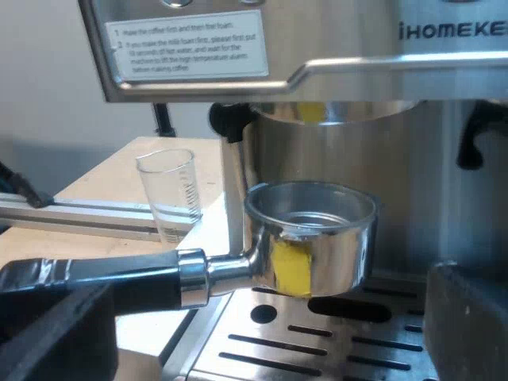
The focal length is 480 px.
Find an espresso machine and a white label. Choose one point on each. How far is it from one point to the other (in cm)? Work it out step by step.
Espresso machine: pixel (359, 111), depth ≈ 21.4 cm
White label: pixel (217, 45), depth ≈ 19.7 cm
Offset in the image plane ≈ 6.5 cm
Depth offset = 21.4 − 19.7 = 1.7 cm
Distance = √(offset in the image plane² + depth offset²) = √(6.5² + 1.7²) = 6.7 cm
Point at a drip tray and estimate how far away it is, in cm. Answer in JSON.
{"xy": [362, 335], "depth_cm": 31.1}
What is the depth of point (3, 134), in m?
1.561
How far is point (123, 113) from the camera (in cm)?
136.1
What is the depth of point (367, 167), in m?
0.322
